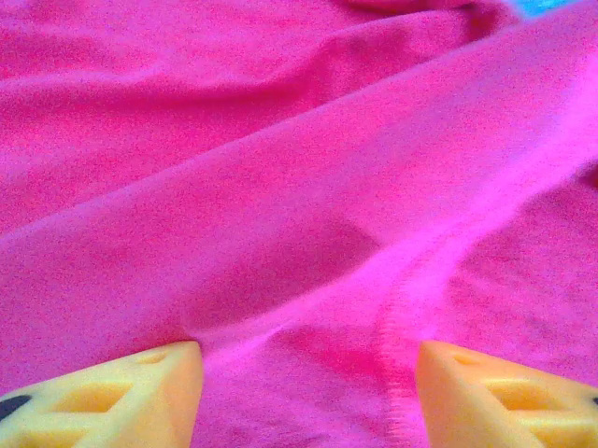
[INFO] the surface at <226, 404> distance to camera: 13.6 cm.
[INFO] nearer item, the surface at <196, 26> vs the surface at <331, 394>: The surface at <331, 394>.
[INFO] the surface at <356, 391> z-depth: 14.1 cm.
[INFO] the surface at <342, 381> depth: 14.2 cm.
[INFO] est. distance the surface at <342, 381> to the surface at <512, 360>: 7.6 cm.
[INFO] distance between the surface at <226, 404> and the surface at <196, 26>: 21.2 cm.
[INFO] lens-to-surface at <512, 360> distance: 15.6 cm.
[INFO] the surface at <195, 409> depth estimate: 9.1 cm.
